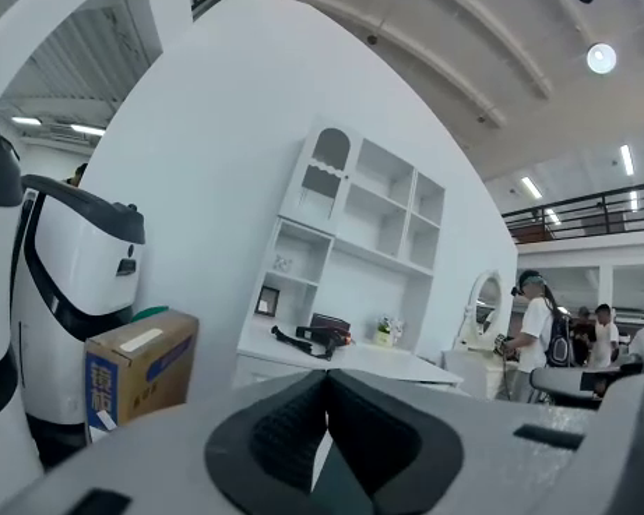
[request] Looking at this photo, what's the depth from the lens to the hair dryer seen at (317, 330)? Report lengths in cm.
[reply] Its depth is about 88.6 centimetres.
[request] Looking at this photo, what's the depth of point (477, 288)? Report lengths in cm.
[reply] Its depth is about 169.6 centimetres.
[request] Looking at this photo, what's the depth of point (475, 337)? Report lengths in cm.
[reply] Its depth is about 161.0 centimetres.
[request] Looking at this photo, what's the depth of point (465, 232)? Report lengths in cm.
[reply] Its depth is about 173.1 centimetres.
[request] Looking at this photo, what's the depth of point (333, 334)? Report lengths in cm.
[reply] Its depth is about 86.4 centimetres.
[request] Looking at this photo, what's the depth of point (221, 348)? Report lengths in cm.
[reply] Its depth is about 104.8 centimetres.
